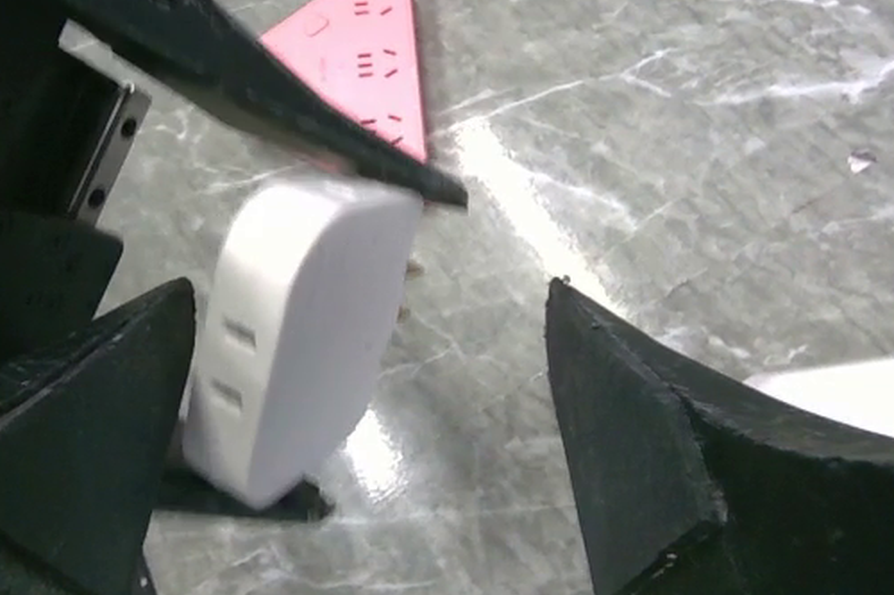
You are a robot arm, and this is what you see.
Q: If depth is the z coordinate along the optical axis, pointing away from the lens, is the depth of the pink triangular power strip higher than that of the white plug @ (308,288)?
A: yes
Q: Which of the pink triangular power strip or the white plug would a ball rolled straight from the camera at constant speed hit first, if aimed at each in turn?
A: the white plug
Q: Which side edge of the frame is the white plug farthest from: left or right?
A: right
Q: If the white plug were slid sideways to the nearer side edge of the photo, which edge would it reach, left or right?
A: left
